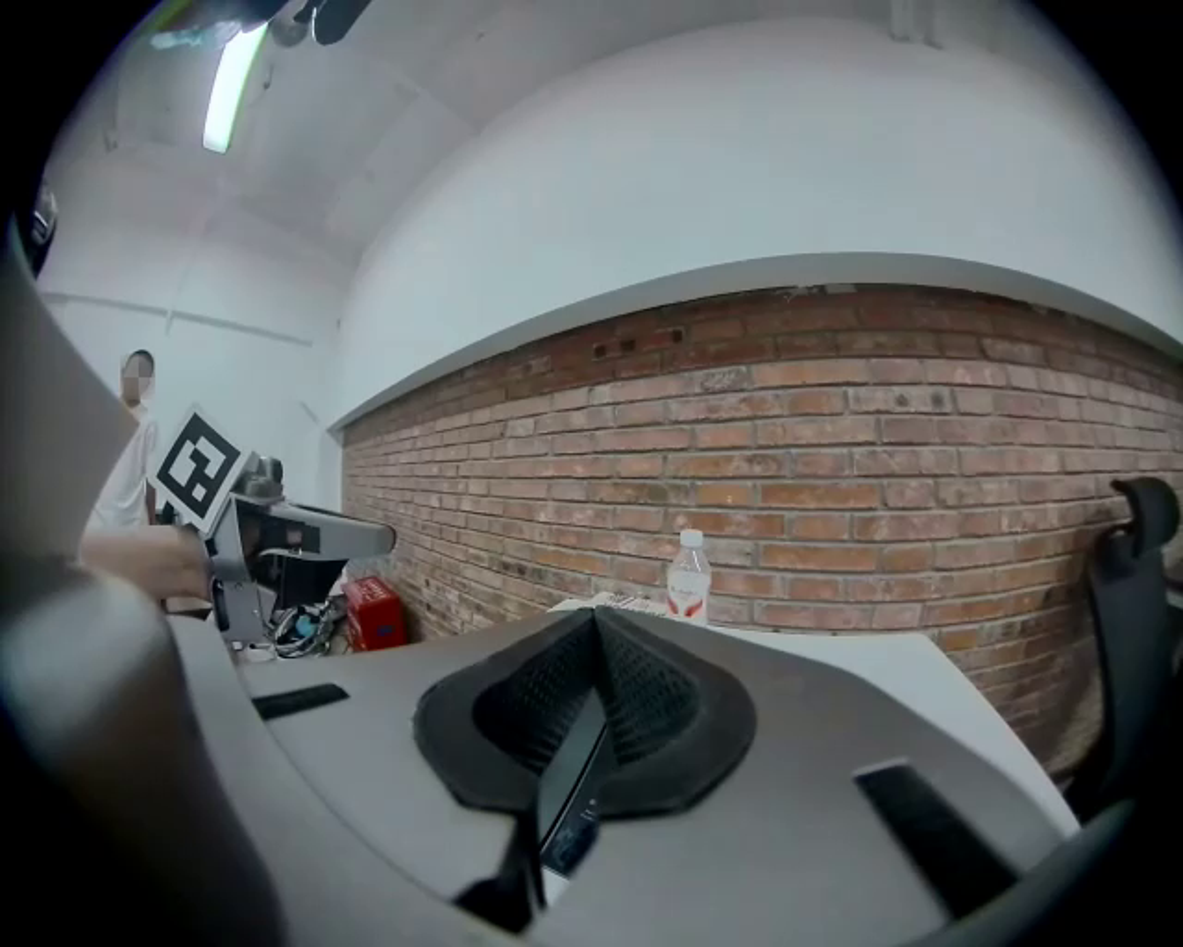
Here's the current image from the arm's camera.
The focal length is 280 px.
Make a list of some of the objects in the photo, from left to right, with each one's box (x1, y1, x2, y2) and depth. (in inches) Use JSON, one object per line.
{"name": "red box", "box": [342, 577, 407, 651], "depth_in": 37.0}
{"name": "clear plastic bottle", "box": [667, 529, 712, 625], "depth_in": 14.7}

